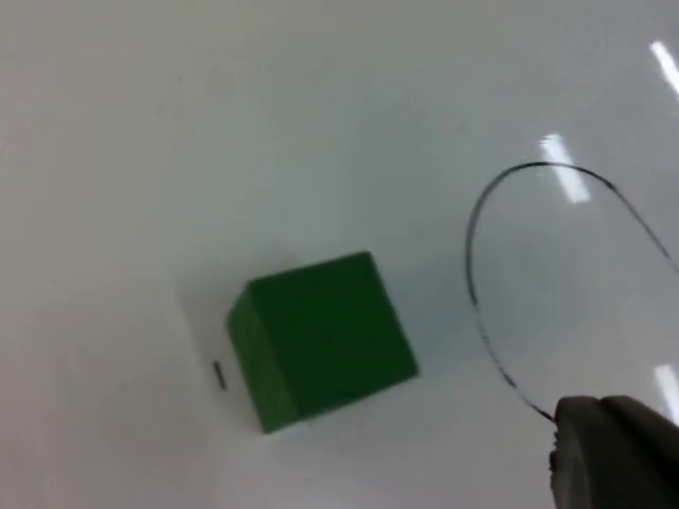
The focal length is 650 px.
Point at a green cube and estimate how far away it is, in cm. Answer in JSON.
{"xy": [317, 339], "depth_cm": 21.9}
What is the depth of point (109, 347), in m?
0.249
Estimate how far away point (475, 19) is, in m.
0.391
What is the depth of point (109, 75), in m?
0.294
